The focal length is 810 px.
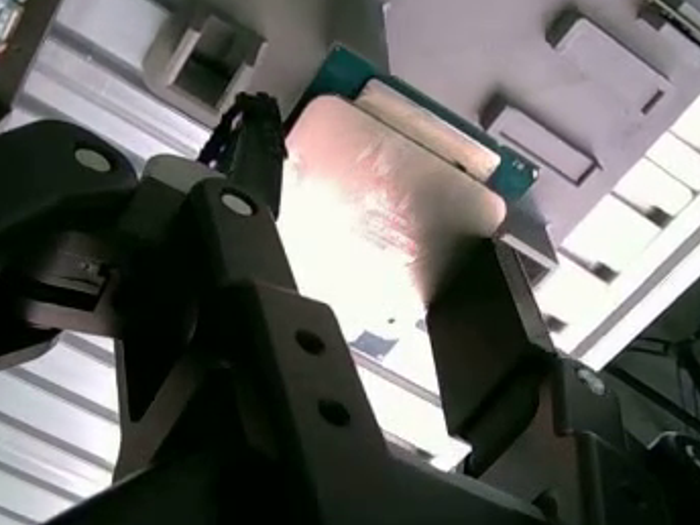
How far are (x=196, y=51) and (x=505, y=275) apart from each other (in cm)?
23.8

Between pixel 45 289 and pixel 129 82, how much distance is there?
0.288 m

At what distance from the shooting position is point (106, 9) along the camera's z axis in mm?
354

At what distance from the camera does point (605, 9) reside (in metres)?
0.350

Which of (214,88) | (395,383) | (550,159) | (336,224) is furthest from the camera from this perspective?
(395,383)

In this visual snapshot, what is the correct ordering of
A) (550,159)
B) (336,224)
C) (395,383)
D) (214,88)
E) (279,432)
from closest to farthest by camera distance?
(279,432) < (336,224) < (214,88) < (550,159) < (395,383)

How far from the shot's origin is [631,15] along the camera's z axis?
351 millimetres

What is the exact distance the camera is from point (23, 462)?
50.1 centimetres

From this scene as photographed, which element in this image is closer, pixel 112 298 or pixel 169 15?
pixel 112 298

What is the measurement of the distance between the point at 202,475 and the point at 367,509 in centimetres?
1.6

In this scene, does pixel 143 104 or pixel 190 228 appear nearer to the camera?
pixel 190 228

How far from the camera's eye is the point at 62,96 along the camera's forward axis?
37.6cm

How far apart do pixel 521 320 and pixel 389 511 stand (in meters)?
0.069

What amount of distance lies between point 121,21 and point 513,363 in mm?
287

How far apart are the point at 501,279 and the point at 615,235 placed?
0.292 metres

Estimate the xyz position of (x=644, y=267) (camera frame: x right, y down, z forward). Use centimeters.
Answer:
(15.4, 0.3, 42.8)

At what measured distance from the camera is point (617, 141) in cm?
38.2

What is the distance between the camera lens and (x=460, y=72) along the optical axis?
364 mm

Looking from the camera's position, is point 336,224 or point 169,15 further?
point 169,15

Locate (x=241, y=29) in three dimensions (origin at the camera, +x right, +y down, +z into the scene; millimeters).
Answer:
(-47, -101, 349)

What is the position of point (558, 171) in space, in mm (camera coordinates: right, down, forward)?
(97, -42, 380)

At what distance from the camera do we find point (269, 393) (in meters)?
0.081

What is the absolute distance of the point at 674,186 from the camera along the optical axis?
0.403 m
